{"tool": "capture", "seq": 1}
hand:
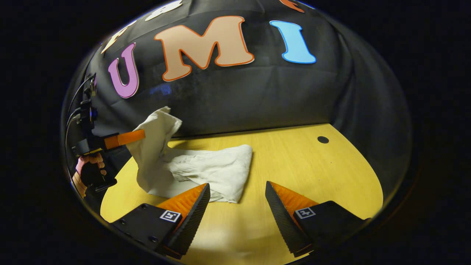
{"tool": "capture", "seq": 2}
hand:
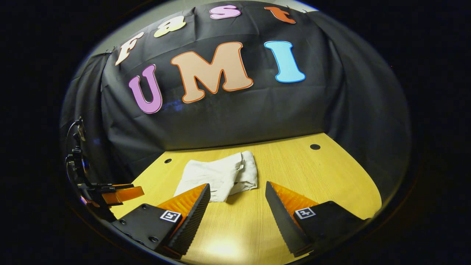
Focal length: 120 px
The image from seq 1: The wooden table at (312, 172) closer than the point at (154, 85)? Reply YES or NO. YES.
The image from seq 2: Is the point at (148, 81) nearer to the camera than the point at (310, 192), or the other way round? point at (310, 192)
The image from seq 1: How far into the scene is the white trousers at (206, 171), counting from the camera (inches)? 11.5
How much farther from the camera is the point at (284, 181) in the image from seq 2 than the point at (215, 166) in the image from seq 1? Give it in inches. 2.2
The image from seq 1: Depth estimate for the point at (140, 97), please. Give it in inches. 15.8
